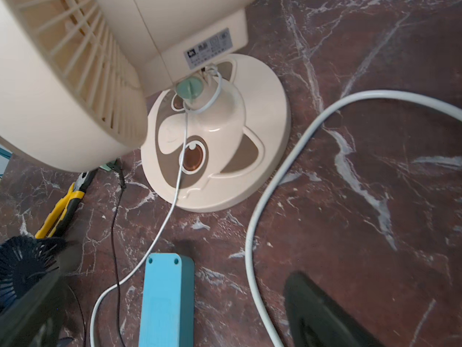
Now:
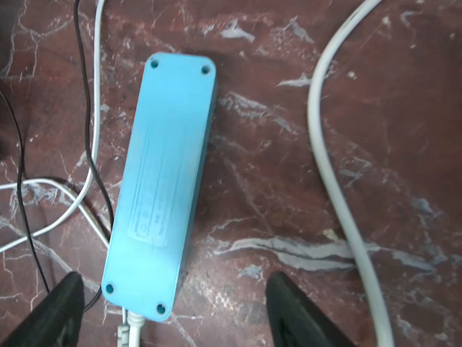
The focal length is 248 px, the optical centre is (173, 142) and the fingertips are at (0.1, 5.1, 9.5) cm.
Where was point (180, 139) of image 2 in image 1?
[168, 311]
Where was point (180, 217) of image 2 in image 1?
out of view
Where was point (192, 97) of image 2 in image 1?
[171, 281]
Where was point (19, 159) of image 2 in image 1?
[85, 333]
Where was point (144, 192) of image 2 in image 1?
out of view
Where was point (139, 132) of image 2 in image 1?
[145, 309]
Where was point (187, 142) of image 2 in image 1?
[171, 314]
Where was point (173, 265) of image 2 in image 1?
out of view
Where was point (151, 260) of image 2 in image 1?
out of view
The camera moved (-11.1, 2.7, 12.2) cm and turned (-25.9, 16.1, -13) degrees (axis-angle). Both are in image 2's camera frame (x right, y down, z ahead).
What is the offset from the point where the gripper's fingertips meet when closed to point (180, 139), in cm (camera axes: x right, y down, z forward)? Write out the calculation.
Same point in image 1: (168, 311)
Lens distortion: small
Without the rotation = (168, 311) rotated by (25.9, -16.1, 13) degrees = (80, 172)
Disparity in x = 80 − 180 = -100 px
Pixels from centre = 80 − 173 = -93 px
Depth = (focal length × move right − pixels from centre × move ahead) / disparity = (248 × (-11.1) − (-93) × 12.2) / (-100) = (-2752.8 − (-1134.6)) / (-100) = -1618.2 / (-100) = 16.2 cm
Right of the camera = (x − centre x) × depth / focal length = (180 − 173) × 16.2 / 248 = 0.5 cm
Down from the camera = (y − centre y) × depth / focal length = (139 − 142) × 16.2 / 248 = -0.2 cm
From the fingertips = (right, down, depth) − fingertips = (0.5, -0.2, 16.2) − (0.1, 5.1, 9.5) = (0.4, -5.3, 6.7) cm
Between the fingers? no
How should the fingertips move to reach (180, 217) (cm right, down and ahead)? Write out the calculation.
Same point in image 1: out of view, so can't triangulate
Depth ≈ 15.9 cm
Right of the camera ≈ 0.4 cm
Down from the camera ≈ 4.5 cm
From the fingertips = (right, down, depth) − fingertips = (0.4, 4.5, 15.9) − (0.1, 5.1, 9.5) = (0.3, -0.6, 6.4) cm
Between the fingers? no
